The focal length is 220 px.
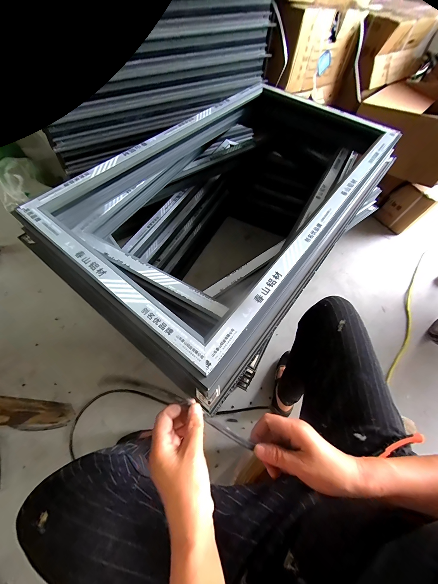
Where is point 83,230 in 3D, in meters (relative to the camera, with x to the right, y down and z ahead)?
(-0.304, -0.138, 0.505)

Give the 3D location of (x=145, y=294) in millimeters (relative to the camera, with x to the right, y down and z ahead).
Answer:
(-114, 5, 349)

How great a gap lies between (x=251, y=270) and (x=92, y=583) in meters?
0.544

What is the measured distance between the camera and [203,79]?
1039 millimetres

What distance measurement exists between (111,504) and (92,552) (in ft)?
0.156

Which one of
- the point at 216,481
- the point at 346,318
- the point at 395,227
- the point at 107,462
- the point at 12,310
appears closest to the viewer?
the point at 107,462

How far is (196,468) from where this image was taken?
0.244 metres

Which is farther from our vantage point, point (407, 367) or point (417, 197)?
point (417, 197)

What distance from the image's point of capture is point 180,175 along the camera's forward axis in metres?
0.758

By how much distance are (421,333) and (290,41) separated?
50.39 inches

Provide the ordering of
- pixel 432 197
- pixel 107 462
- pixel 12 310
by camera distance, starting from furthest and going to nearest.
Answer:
1. pixel 432 197
2. pixel 12 310
3. pixel 107 462

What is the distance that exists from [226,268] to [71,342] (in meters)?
0.789

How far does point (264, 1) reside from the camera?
0.755 metres

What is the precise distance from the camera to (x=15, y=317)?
94.6 centimetres

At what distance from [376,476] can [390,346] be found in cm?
89.3

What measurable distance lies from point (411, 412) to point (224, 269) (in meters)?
0.973

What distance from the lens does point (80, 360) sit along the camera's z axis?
0.897m

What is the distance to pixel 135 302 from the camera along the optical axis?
0.339 meters

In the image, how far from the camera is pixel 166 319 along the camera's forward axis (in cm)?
32.8

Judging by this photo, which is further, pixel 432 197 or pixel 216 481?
pixel 432 197

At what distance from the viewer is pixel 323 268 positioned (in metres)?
1.132

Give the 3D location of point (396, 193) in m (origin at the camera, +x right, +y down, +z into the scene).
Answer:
(0.900, -0.498, 1.135)

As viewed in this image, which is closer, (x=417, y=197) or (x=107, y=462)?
(x=107, y=462)
